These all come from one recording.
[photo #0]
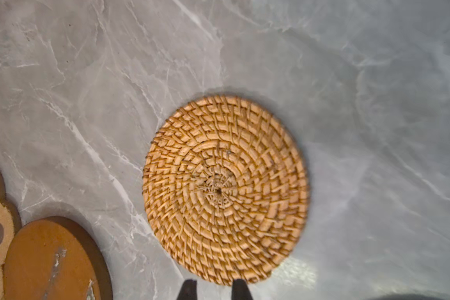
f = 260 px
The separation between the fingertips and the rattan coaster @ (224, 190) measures 2.8 in.
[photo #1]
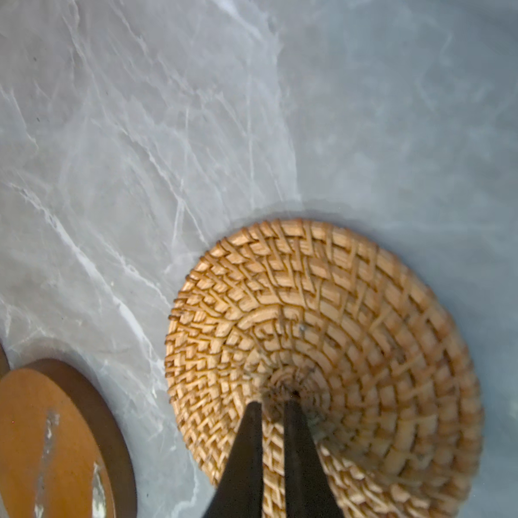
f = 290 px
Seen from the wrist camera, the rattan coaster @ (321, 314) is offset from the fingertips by 0.6 in to the right.
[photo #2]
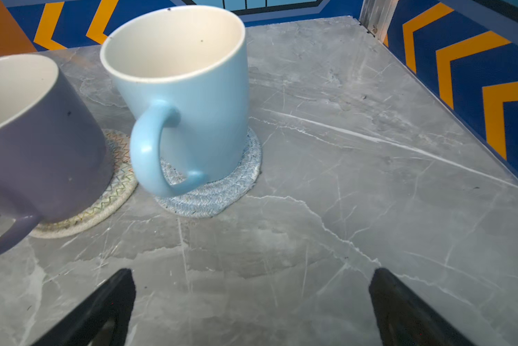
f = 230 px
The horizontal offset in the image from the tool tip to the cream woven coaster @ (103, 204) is 4.7 in to the left.
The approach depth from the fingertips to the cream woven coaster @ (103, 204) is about 3.5 in.
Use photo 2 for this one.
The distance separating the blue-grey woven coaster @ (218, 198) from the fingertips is 3.9 in.
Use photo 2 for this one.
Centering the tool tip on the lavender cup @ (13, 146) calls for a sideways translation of 5.1 in to the left.
